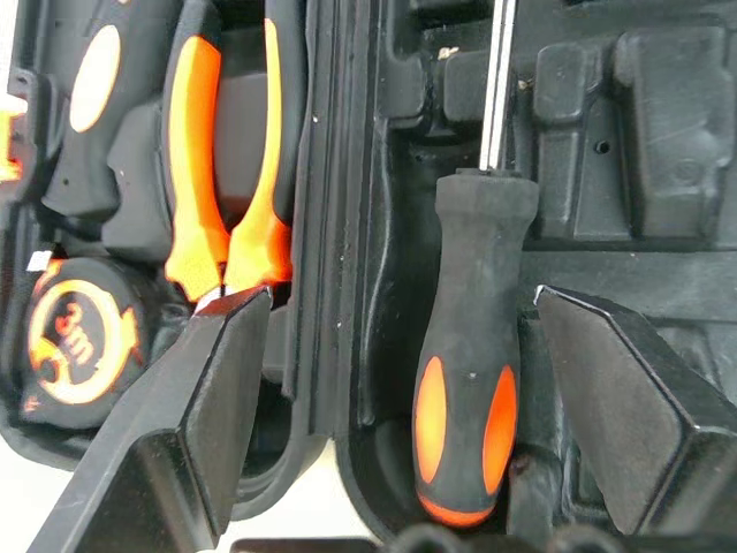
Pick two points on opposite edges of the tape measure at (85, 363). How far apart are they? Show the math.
True size ≈ 5.6 cm
Edge pixels: (81, 427), (94, 260)
Size in pixels = sqrt((94 - 81)^2 + (427 - 260)^2) = 168 px
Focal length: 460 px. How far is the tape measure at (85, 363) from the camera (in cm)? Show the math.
Distance = focal length * true size / size in pixels = 460 * 5.6 / 168 = 15.3 cm
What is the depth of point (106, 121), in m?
0.155
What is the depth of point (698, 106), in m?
0.096
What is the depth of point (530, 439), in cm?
10.8
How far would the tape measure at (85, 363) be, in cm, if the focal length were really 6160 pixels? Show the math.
Distance = focal length * true size / size in pixels = 6160 * 5.6 / 168 = 205.3 cm
